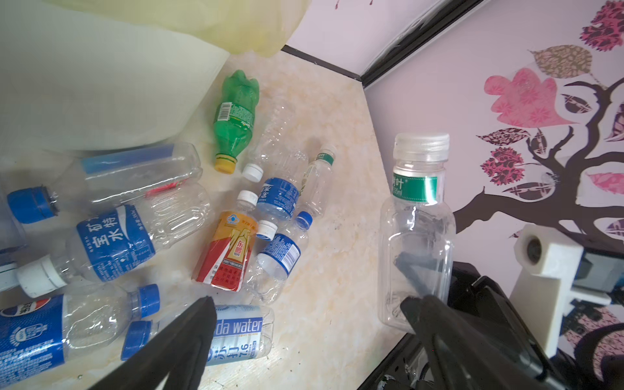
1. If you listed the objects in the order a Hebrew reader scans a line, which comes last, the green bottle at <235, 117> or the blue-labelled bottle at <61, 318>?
the blue-labelled bottle
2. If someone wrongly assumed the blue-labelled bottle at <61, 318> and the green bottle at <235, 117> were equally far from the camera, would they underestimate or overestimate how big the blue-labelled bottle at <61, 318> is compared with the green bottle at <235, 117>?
overestimate
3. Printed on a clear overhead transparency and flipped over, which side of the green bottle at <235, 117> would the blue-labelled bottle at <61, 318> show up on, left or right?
right
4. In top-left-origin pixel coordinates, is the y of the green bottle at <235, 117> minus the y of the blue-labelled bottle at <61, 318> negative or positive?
negative
